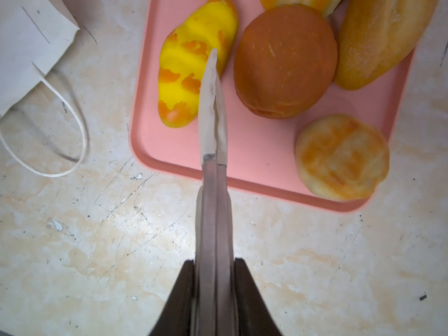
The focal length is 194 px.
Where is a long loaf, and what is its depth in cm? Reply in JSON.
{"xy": [378, 39], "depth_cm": 16.2}
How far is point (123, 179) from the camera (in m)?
0.227
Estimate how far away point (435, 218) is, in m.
0.213
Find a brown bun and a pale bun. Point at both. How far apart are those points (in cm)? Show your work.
Brown bun: pixel (284, 60), depth ≈ 15.9 cm
Pale bun: pixel (341, 161), depth ≈ 16.7 cm
Offset across the image ≈ 9.4 cm
Depth offset = 16.7 - 15.9 = 0.8 cm
Total distance = √(offset across the image² + depth offset²) = √(9.4² + 0.8²) = 9.4 cm
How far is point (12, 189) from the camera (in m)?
0.235
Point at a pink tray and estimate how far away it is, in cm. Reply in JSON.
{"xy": [253, 161], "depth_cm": 21.6}
